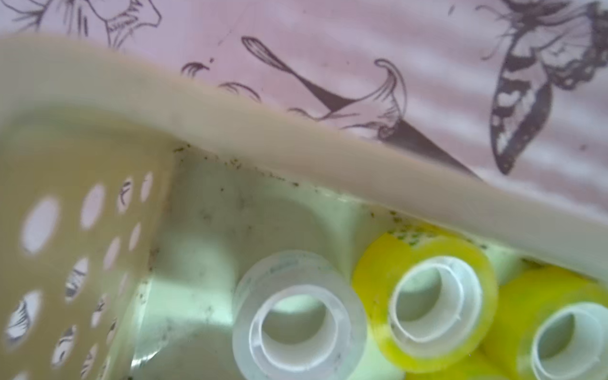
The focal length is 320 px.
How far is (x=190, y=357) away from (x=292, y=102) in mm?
98

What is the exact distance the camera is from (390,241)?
122mm

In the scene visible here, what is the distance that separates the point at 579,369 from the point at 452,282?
0.067 meters

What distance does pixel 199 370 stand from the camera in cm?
11.8

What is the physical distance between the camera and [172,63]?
0.349ft

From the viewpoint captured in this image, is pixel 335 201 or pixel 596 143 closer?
pixel 335 201

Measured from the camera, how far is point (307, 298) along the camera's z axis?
0.125m

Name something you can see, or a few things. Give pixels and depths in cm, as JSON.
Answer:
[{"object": "yellow rolls", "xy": [371, 284], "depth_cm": 11.8}]

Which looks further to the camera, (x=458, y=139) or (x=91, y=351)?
(x=458, y=139)

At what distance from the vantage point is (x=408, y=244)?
0.116 meters

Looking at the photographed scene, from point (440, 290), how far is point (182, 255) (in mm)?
103

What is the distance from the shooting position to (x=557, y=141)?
140 millimetres

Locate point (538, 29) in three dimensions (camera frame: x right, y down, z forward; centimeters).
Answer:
(8.2, -5.2, 13.2)

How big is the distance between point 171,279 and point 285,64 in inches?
3.24

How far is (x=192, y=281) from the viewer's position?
0.375ft

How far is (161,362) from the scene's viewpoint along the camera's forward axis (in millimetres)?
115

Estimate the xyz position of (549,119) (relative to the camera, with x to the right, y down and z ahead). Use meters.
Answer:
(0.092, -0.024, 0.137)
